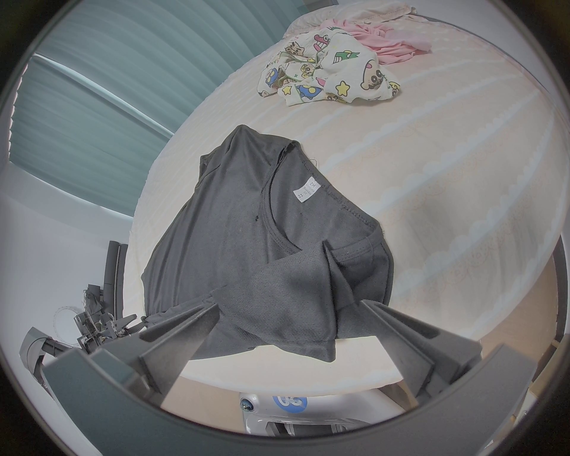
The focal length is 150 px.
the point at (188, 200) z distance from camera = 33.5 cm
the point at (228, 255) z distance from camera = 21.7 cm
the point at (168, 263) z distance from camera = 31.5 cm
